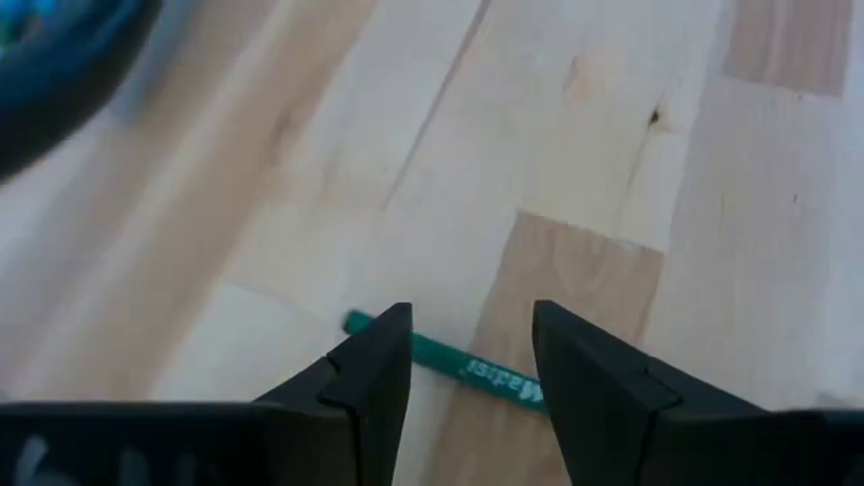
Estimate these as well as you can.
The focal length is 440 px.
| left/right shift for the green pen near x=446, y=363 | 7 mm to the left |
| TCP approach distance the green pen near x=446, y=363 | 9 mm |
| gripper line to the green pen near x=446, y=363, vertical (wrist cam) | 18 mm down |
